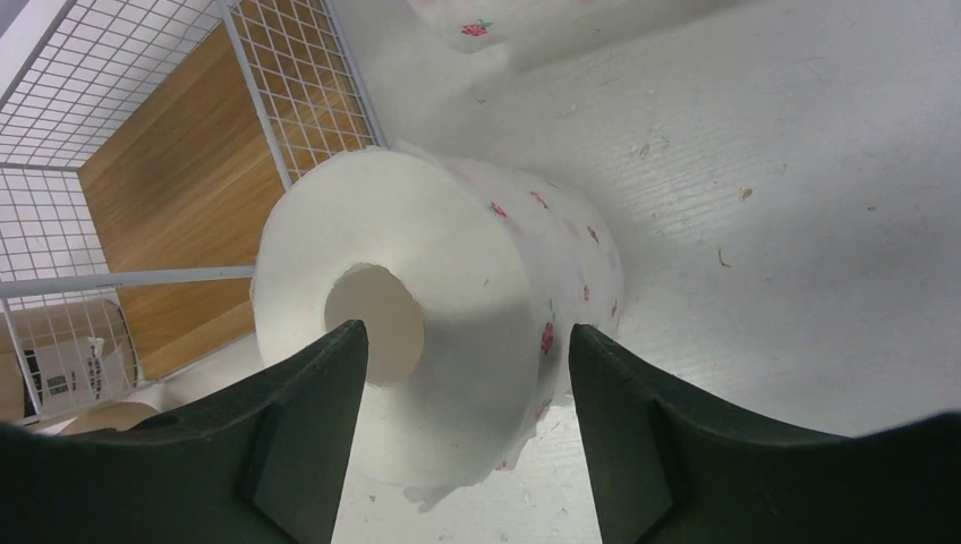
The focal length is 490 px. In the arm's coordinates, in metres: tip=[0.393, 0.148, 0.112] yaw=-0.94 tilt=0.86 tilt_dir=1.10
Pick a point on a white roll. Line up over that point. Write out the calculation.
White roll: at (476, 283)
Going straight down, the gripper lands at: (467, 331)
Offset right in the image ≈ 0.007 m
Offset up in the image ≈ 0.017 m
Image right, in the arm's axes = (cos(yaw), sin(yaw)) = (cos(-0.94), sin(-0.94)) = (0.590, -0.808)
Image up, in the arm's axes = (-sin(yaw), cos(yaw)) = (0.808, 0.590)
Move = offset right · image right + offset up · image up = 0.007 · (0.590, -0.808) + 0.017 · (0.808, 0.590) = (0.018, 0.004) m
Target = tip + move = (0.393, 0.148) + (0.018, 0.004) = (0.411, 0.152) m
Distance to move = √(0.018² + 0.004²) = 0.018 m
Lined up to begin with (within 0.02 m)? 0.018 < 0.02, so yes
